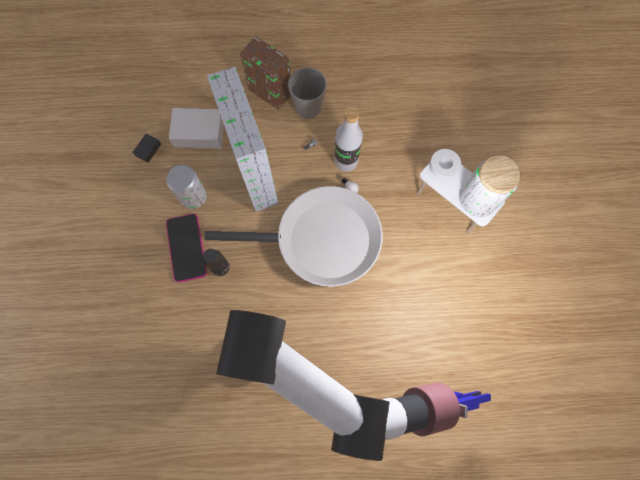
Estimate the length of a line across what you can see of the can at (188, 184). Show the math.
Actual size ≈ 6.2 cm
Edges: (175, 195), (197, 178)
Size in pixels = sqrt((197 - 175)^2 + (195 - 178)^2) = 28 px
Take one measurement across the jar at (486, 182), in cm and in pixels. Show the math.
Actual size ≈ 8.3 cm
Edges: (475, 171), (504, 200)
Size in pixels = sqrt((504 - 475)^2 + (200 - 171)^2) = 41 px
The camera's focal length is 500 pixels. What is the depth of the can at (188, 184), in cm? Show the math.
Distance from the camera = focal length * actual size / size in pixels = 500 * 6.2 / 28 = 110.7 cm
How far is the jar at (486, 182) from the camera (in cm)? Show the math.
Distance from the camera = focal length * actual size / size in pixels = 500 * 8.3 / 41 = 101.2 cm
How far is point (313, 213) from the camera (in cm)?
121.6
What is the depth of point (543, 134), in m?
1.28
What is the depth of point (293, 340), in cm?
113.8
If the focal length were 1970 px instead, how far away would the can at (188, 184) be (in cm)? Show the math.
Distance from the camera = focal length * actual size / size in pixels = 1970 * 6.2 / 28 = 436.2 cm
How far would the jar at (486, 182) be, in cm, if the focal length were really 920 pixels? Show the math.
Distance from the camera = focal length * actual size / size in pixels = 920 * 8.3 / 41 = 186.2 cm
